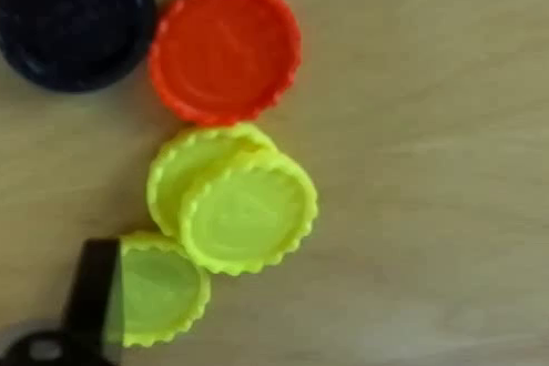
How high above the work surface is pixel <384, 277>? 0 mm
